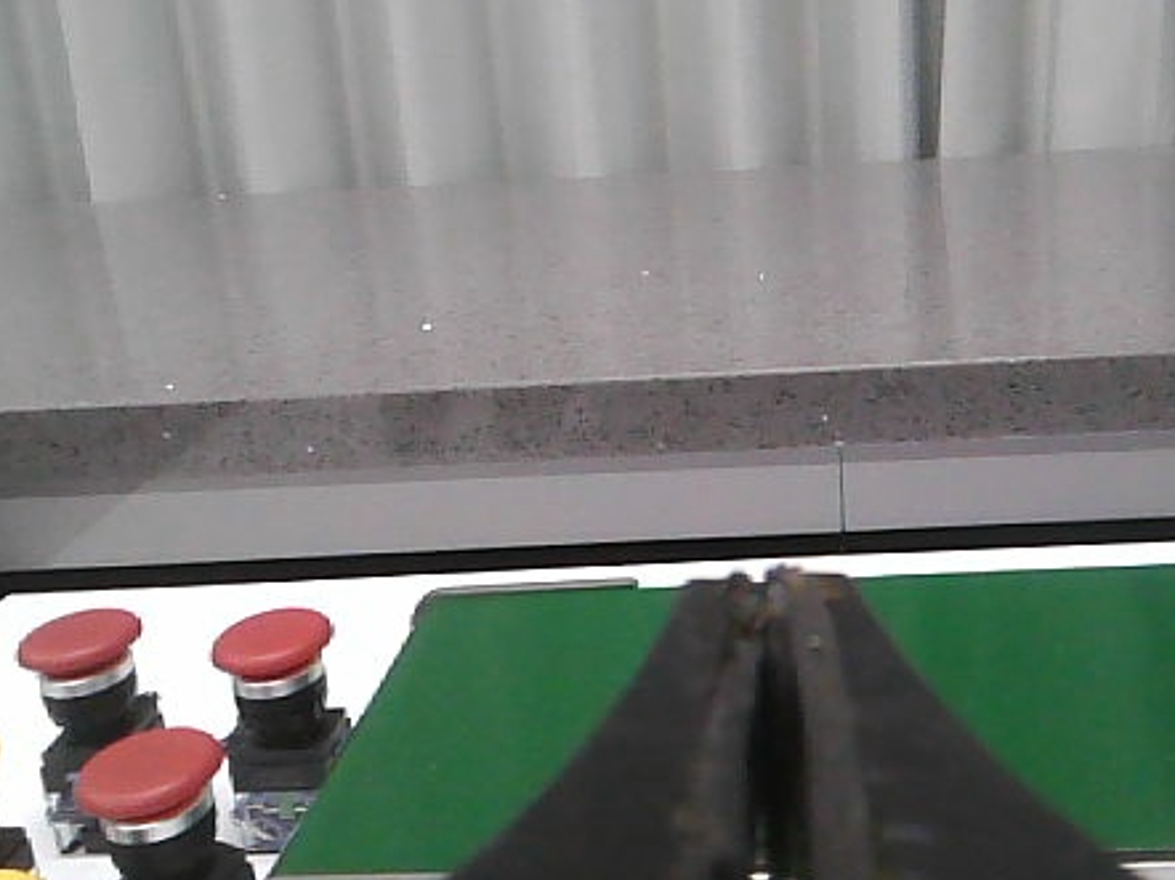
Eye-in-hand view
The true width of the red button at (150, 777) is 36 millimeters.
